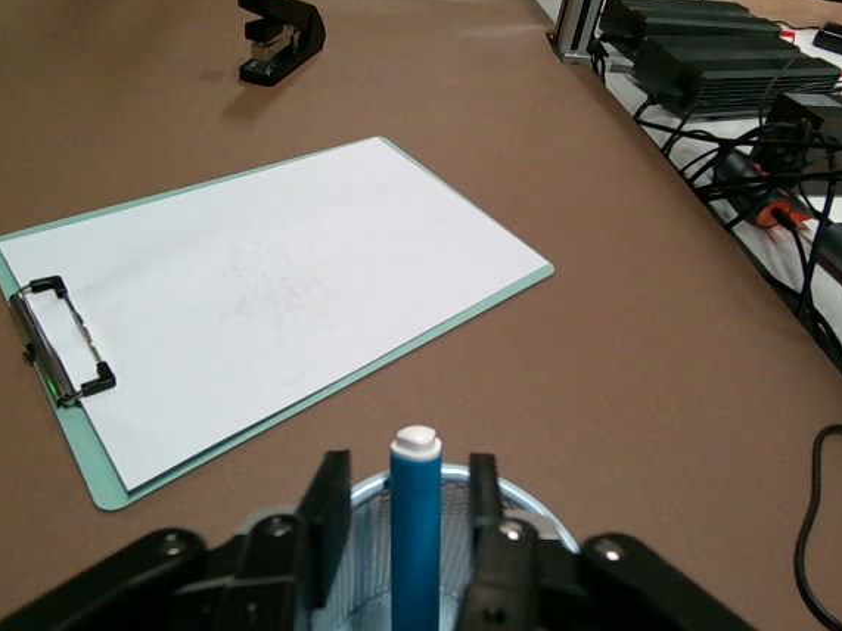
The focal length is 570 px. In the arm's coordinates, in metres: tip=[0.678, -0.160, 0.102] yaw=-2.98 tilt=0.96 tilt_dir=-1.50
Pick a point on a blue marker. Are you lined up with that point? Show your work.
Blue marker: at (415, 528)
Going straight down, the gripper lands at: (412, 487)
Error right in the image ≈ 0.002 m
Error up in the image ≈ -0.008 m
Image right, in the arm's axes = (cos(yaw), sin(yaw)) = (cos(-2.98), sin(-2.98)) = (-0.987, -0.161)
Image up, in the arm's axes = (-sin(yaw), cos(yaw)) = (0.161, -0.987)
Move = error right × image right + error up × image up = 0.002 × (-0.987, -0.161) + (-0.008) × (0.161, -0.987) = (-0.003, 0.008) m
New position = tip + move = (0.678, -0.160) + (-0.003, 0.008) = (0.675, -0.152) m
Distance to move = √((-0.003)² + 0.008²) = 0.009 m
Lined up (within 0.02 m)? 0.009 < 0.02, so yes
